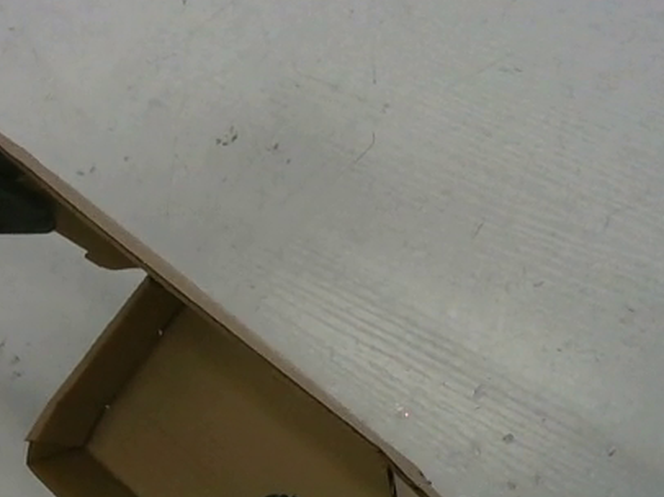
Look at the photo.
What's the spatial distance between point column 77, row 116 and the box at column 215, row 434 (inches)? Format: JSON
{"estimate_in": 7.7}
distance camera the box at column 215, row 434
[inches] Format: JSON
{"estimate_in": 10.6}
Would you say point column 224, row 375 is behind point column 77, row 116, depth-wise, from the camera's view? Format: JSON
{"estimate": false}
